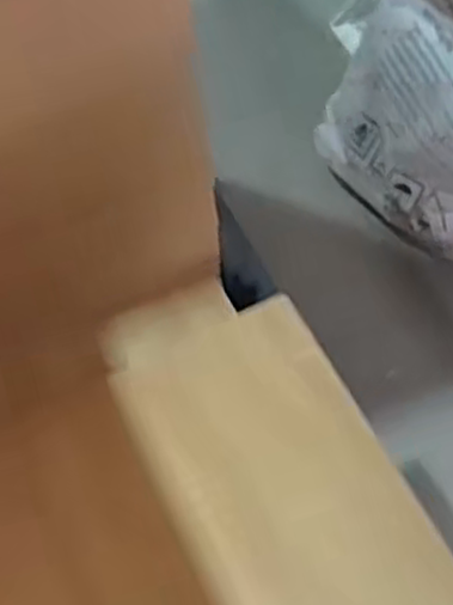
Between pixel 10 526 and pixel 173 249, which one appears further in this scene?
pixel 173 249

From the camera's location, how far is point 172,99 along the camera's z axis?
2.685ft

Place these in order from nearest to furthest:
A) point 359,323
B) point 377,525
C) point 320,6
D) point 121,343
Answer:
point 377,525, point 121,343, point 359,323, point 320,6

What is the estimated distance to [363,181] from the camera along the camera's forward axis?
1.383m

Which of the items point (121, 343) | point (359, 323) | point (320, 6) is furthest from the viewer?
point (320, 6)

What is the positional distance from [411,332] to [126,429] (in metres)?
0.629

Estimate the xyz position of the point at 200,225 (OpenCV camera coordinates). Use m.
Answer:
(-0.023, -0.070, 0.821)

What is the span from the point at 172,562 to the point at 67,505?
0.309ft

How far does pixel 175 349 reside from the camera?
75.8 cm

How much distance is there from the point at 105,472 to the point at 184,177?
0.285 metres

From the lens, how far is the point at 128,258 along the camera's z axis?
0.822 meters

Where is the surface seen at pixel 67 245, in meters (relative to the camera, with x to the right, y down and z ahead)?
(-0.140, -0.050, 0.819)

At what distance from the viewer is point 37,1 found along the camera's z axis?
800 mm

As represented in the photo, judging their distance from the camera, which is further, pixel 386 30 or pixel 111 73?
pixel 386 30

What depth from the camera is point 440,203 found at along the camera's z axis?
1278 mm

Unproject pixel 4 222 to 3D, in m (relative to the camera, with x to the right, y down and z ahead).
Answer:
(-0.192, -0.069, 0.806)

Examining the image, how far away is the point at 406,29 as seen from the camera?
1.281 m

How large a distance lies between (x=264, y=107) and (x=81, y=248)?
961 mm

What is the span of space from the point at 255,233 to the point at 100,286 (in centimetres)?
49.2

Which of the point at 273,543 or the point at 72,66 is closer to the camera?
the point at 273,543

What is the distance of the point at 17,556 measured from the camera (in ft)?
2.098

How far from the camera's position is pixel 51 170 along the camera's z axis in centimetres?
81.4

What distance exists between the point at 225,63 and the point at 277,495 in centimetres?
121.2
